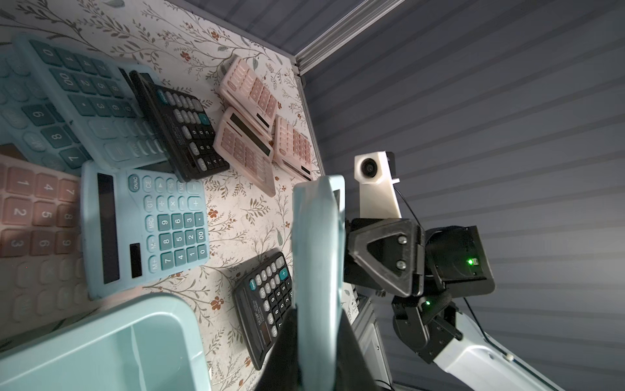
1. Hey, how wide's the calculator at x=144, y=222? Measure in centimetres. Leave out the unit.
13.7
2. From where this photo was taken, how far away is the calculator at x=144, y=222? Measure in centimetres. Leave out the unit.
24.5
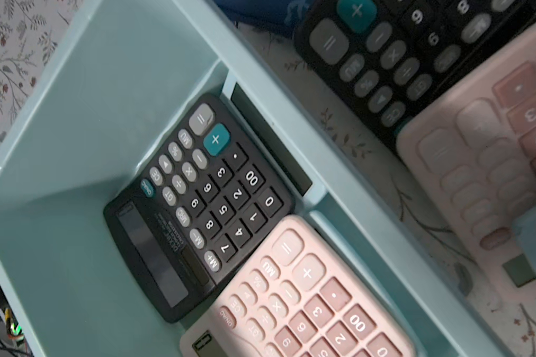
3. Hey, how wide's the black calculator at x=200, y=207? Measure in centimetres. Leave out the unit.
14.8
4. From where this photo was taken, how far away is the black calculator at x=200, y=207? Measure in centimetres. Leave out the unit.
29.0
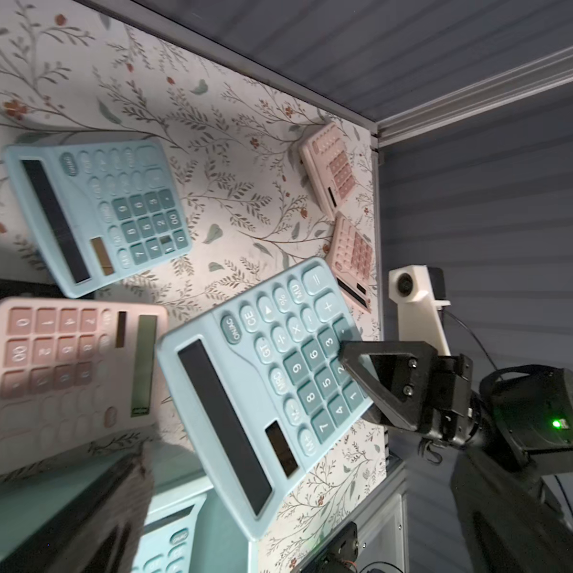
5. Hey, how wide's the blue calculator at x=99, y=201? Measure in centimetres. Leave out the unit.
14.3
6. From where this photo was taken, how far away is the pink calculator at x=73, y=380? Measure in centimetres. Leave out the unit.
27.3
